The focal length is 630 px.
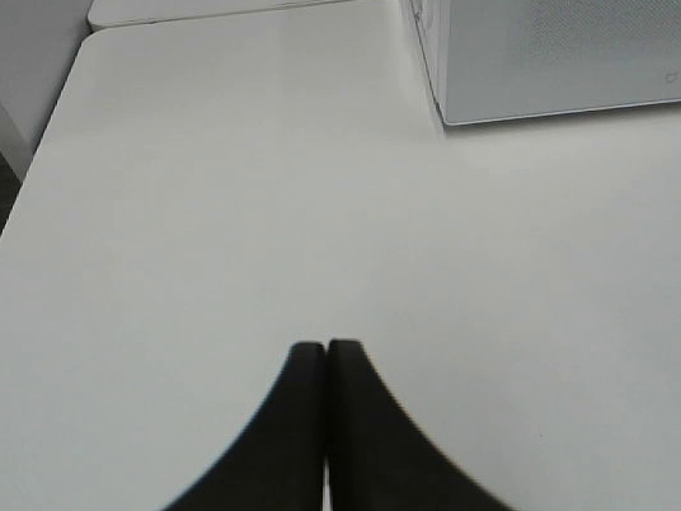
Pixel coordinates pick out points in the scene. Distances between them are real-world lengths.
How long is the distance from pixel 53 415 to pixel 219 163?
0.25 m

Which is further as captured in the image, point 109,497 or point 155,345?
point 155,345

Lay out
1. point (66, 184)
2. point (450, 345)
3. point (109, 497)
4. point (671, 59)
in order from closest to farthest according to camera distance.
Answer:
point (109, 497) → point (450, 345) → point (671, 59) → point (66, 184)

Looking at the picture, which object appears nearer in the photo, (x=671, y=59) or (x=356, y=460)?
(x=356, y=460)

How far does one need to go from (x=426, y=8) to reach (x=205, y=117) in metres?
0.23

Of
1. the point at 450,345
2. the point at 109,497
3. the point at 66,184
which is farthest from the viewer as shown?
the point at 66,184

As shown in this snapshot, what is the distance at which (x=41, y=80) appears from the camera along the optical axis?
0.64 m

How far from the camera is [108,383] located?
0.42 meters

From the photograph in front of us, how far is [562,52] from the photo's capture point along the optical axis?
0.48 m

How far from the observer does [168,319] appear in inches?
17.84

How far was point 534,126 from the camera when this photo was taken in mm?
540

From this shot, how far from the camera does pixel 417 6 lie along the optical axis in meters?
0.63

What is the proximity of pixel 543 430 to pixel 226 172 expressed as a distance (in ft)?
1.08

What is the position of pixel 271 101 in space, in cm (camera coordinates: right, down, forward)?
(-6.8, -15.2, 60.7)

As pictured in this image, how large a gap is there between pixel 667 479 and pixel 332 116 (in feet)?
1.27

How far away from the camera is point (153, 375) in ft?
1.39

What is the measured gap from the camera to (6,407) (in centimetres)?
42.1

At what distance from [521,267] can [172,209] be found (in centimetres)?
28.5

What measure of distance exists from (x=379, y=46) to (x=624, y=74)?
24.8cm

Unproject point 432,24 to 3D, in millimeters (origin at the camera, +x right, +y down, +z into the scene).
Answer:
(80, -200, 537)

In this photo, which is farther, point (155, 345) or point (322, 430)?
point (155, 345)

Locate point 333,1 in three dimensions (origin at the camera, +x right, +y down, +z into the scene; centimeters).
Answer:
(-0.8, -29.4, 71.5)

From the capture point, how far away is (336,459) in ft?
0.32
